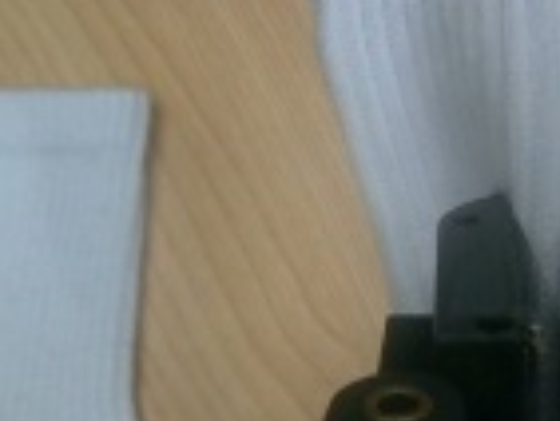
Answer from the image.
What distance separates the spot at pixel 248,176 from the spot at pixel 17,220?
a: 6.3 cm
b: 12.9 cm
a
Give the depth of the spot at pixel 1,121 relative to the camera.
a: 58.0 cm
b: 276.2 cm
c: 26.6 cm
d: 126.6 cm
c
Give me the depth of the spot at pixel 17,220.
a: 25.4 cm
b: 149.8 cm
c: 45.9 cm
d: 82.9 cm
a
